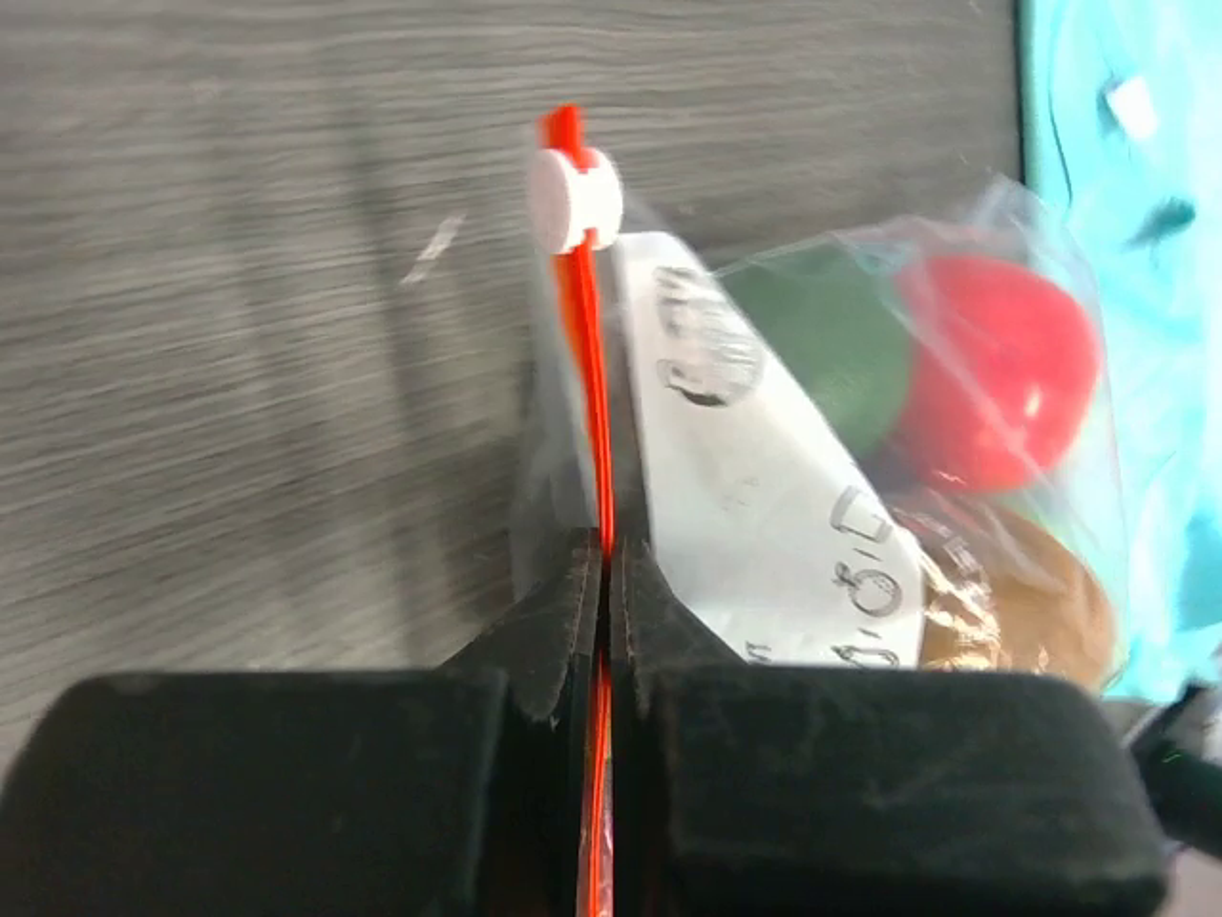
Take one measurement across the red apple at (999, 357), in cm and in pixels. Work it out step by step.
Real size ≈ 7.1 cm
Edges: (999, 260), (999, 488)
Size in pixels = 488 - 260 = 228 px
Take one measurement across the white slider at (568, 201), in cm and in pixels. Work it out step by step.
Real size ≈ 1.5 cm
Edges: (529, 201), (623, 201)
Size in pixels = 623 - 529 = 94 px
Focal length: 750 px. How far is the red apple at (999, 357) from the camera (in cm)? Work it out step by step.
Depth = focal length · real size / size in pixels = 750 · 7.1 / 228 = 23.4 cm
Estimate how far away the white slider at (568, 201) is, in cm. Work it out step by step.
Depth = focal length · real size / size in pixels = 750 · 1.5 / 94 = 12.0 cm
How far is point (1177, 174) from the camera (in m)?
0.41
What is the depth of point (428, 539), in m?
0.20
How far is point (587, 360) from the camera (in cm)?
13.2
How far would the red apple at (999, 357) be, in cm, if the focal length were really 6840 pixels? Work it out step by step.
Depth = focal length · real size / size in pixels = 6840 · 7.1 / 228 = 213.0 cm
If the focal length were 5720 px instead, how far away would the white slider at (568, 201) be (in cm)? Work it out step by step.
Depth = focal length · real size / size in pixels = 5720 · 1.5 / 94 = 91.3 cm
